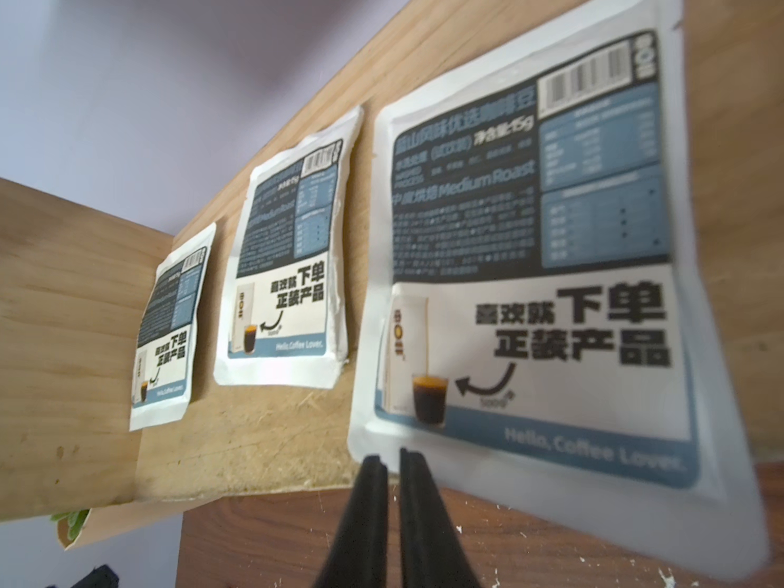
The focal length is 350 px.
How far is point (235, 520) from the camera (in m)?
0.500
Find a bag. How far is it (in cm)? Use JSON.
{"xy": [540, 367], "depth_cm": 9.4}
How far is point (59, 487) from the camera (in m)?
0.223
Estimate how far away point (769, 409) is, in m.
0.072
